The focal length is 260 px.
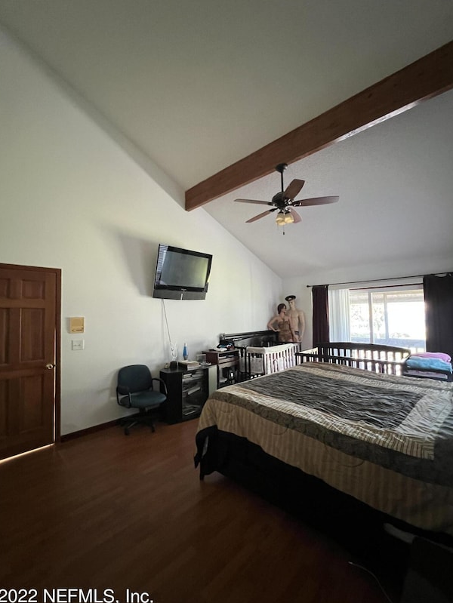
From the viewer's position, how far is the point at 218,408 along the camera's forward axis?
83.8 inches

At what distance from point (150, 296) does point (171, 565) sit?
9.51ft

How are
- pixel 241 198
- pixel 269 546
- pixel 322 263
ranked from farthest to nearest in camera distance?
pixel 322 263 > pixel 241 198 > pixel 269 546

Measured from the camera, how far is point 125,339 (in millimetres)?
3447

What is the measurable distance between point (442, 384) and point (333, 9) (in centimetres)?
316

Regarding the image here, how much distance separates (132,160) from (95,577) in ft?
13.6

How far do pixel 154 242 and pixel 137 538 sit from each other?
3.26m

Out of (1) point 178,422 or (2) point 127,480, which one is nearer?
(2) point 127,480

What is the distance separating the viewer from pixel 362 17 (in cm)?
197

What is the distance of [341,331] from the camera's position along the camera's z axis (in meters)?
5.44

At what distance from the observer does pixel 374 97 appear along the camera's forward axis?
7.73 ft

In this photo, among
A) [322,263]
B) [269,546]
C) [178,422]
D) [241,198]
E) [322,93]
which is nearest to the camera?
[269,546]

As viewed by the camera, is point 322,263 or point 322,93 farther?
point 322,263

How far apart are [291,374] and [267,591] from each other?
5.77 ft

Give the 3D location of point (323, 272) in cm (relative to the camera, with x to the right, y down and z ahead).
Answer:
(210, -63, 565)

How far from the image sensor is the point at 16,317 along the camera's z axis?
2649 millimetres

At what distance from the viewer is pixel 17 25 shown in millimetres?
2589

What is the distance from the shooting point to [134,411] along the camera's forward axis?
349cm

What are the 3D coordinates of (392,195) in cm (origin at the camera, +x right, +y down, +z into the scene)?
(212, -135, 336)

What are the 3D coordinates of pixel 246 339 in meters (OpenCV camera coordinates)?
(0.40, 0.77, 5.24)

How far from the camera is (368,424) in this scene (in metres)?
1.61

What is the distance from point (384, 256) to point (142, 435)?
4778 millimetres

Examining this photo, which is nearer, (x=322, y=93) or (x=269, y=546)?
(x=269, y=546)
